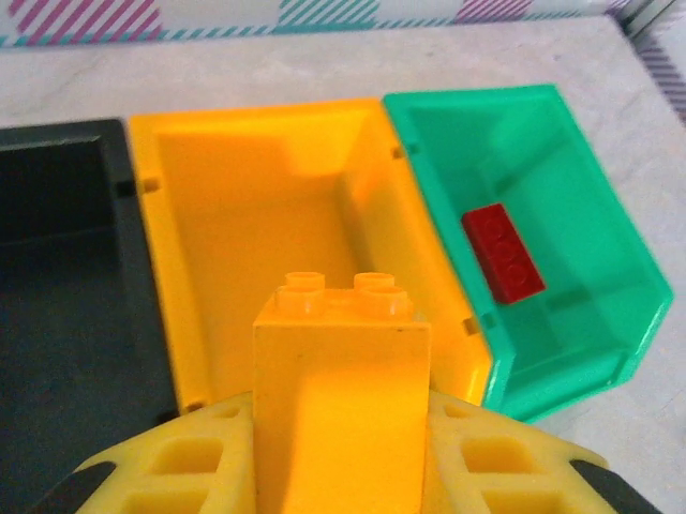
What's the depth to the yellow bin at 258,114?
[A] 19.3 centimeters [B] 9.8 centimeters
A
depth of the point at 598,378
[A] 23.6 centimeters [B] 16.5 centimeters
A
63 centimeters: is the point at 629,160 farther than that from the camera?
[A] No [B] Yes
A
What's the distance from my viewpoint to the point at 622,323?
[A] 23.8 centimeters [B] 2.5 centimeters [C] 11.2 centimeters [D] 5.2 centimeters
A
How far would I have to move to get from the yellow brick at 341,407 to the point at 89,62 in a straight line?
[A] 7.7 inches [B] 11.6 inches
B
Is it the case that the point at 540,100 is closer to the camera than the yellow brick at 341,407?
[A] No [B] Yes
A
